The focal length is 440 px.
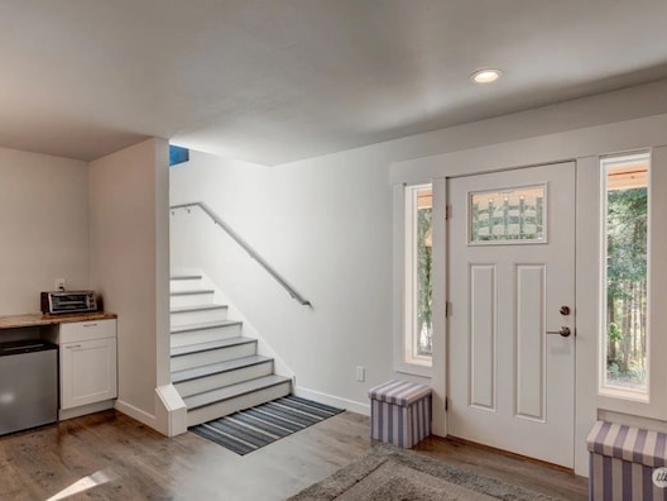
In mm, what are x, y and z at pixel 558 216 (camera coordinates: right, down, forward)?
(1450, -215, 2755)

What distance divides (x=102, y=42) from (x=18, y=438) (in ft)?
9.96

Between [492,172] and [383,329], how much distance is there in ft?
5.05

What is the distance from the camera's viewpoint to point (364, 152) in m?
3.77

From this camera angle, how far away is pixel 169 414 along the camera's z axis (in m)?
3.36

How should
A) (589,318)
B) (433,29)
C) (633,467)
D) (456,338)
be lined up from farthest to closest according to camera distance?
1. (456,338)
2. (589,318)
3. (633,467)
4. (433,29)

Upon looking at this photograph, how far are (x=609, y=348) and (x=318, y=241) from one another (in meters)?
2.46

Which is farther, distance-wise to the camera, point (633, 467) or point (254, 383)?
point (254, 383)

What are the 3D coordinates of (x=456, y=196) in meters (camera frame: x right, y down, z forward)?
(0.92, -0.40, 3.22)

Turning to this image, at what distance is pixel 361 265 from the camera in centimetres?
381

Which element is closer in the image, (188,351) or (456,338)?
(456,338)

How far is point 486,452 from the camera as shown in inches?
117

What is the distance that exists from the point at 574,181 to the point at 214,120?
2.43m

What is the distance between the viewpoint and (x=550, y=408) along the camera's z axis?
2.79 m

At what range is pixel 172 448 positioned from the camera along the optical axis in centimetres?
315

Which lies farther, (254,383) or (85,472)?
(254,383)

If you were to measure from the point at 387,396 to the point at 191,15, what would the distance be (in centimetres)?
261

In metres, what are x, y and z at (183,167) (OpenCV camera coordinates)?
(-1.99, -1.10, 5.85)

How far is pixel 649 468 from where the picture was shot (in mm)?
2128

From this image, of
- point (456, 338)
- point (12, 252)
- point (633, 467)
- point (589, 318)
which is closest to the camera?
point (633, 467)

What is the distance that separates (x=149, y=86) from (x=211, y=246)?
3.05 metres

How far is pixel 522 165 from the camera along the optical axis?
9.45 ft

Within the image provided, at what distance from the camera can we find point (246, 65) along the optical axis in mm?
2197
